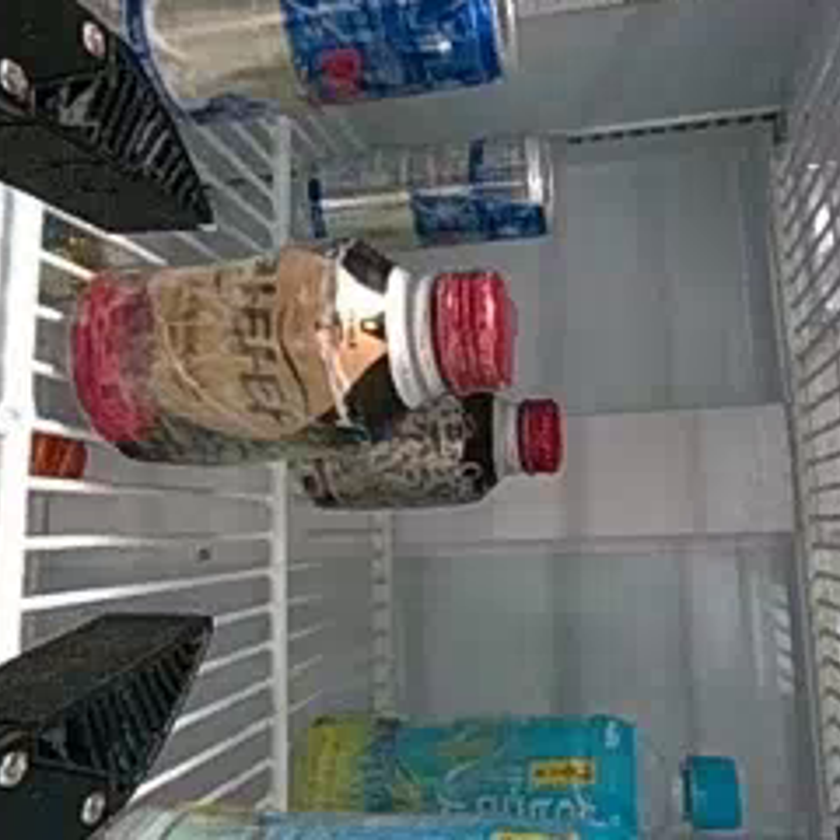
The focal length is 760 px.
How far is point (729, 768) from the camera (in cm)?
34.1
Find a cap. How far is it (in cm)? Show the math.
Position in the image: (470, 292)
Opposite edges: (476, 274), (476, 390)
Span in the image = 390 - 274 = 116 px
Real span ~ 3.4 cm
Depth = focal length * real span / span in the image = 760 * 3.4 / 116 = 22.3 cm
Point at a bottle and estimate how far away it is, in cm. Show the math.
Position in the image: (253, 358)
Opposite edges: (75, 385), (511, 320)
Span in the image = sqrt((511 - 75)**2 + (385 - 320)**2) = 441 px
Real span ~ 13.0 cm
Depth = focal length * real span / span in the image = 760 * 13.0 / 441 = 22.4 cm
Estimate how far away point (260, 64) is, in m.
0.252
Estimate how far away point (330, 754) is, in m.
0.350
